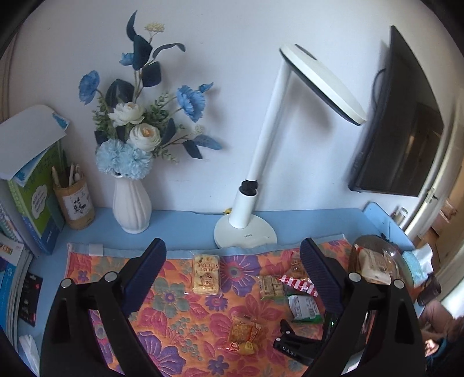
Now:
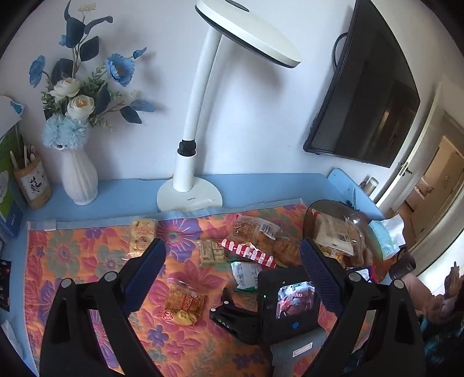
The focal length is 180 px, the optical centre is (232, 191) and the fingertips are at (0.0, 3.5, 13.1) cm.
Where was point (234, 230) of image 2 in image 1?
[292, 266]
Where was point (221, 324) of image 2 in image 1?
[285, 352]
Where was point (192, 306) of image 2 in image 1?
[256, 337]
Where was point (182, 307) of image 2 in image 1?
[248, 338]
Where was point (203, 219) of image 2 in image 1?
[262, 255]
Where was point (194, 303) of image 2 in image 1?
[258, 334]
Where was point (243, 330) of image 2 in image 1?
[308, 355]
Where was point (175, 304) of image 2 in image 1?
[241, 336]
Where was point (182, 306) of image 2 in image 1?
[248, 338]
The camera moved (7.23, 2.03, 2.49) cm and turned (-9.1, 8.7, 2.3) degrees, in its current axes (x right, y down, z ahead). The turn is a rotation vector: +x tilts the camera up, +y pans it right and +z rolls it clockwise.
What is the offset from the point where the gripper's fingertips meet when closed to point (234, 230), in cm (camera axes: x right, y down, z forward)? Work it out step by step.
In image 1: (292, 266)
Lens distortion: too large to triangulate
Depth by eye ≈ 34.4 cm
Right of the camera ≈ 0.5 cm
Down from the camera ≈ 7.6 cm
Offset = (right, down, depth) − fingertips = (0.5, 7.6, 34.4) − (0.0, 3.5, 13.1) = (0.5, 4.1, 21.3) cm
Would closing now pinch that exact spot? no
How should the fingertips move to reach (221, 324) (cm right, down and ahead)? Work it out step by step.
In image 1: (285, 352)
Lens distortion: too large to triangulate
Depth by eye ≈ 19.5 cm
Right of the camera ≈ -1.4 cm
Down from the camera ≈ 18.2 cm
Offset = (right, down, depth) − fingertips = (-1.4, 18.2, 19.5) − (0.0, 3.5, 13.1) = (-1.4, 14.7, 6.4) cm
Would closing now pinch that exact spot? no
